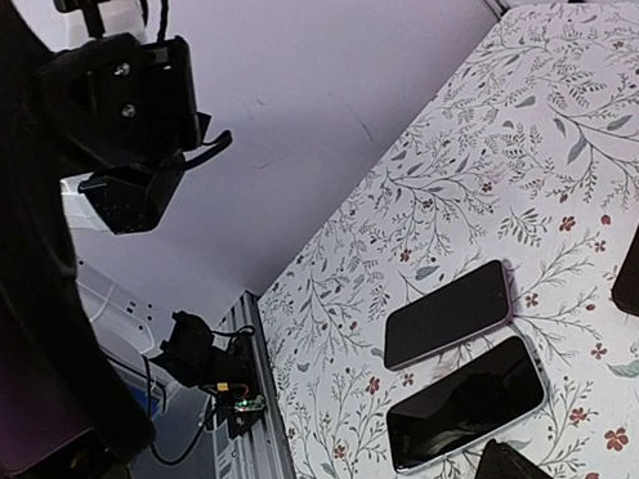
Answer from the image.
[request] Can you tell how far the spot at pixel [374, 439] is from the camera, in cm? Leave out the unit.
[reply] 38.9
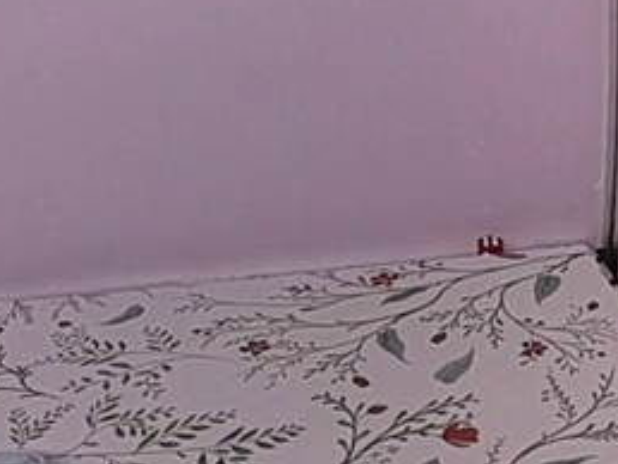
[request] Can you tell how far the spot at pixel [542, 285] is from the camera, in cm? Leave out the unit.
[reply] 44.7
